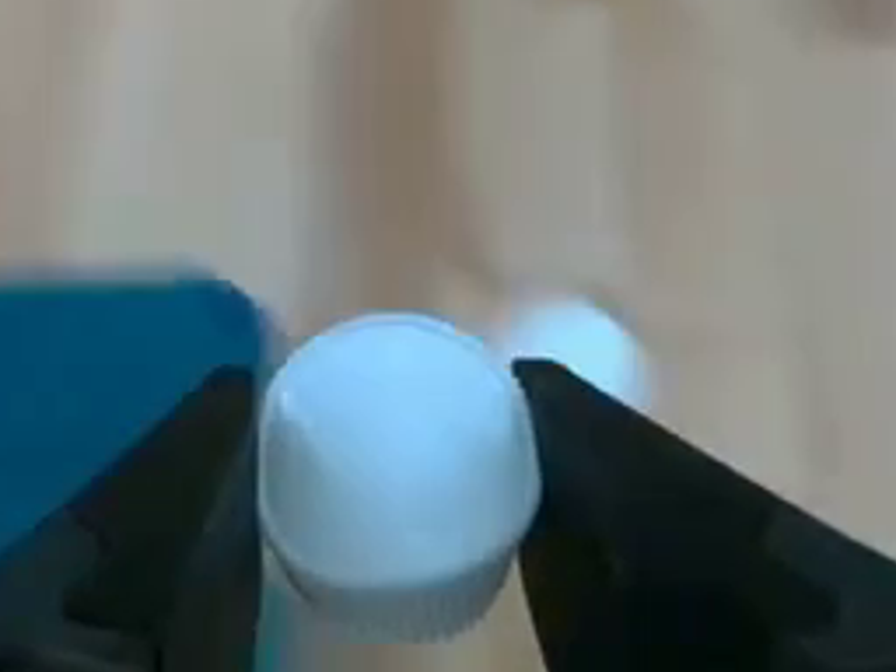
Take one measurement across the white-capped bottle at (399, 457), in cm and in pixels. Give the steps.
Real size ≈ 2.7 cm
Edge pixels: (399, 313), (399, 635)
Size in pixels = 635 − 313 = 322 px
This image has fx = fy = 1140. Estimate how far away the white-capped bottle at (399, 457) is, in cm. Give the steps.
Depth = focal length × real size / size in pixels = 1140 × 2.7 / 322 = 9.6 cm
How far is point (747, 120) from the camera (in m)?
0.319
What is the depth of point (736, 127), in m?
0.318
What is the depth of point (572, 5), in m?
0.342
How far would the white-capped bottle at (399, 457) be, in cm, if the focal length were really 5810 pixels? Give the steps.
Depth = focal length × real size / size in pixels = 5810 × 2.7 / 322 = 48.7 cm
